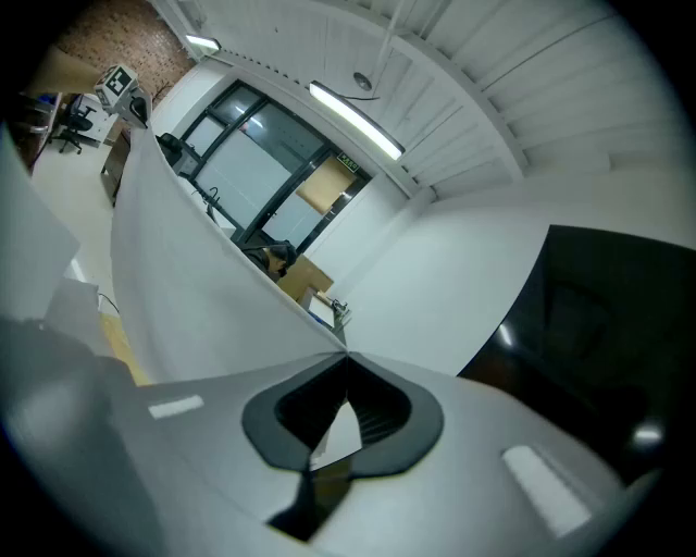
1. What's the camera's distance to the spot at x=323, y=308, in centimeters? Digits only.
167.6
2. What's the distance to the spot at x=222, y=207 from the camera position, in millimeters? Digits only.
2226
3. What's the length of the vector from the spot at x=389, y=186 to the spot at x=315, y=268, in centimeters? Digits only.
162.1
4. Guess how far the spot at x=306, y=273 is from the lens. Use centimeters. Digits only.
225.8
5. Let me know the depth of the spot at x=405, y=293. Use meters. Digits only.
1.196
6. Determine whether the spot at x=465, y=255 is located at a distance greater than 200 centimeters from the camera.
No.
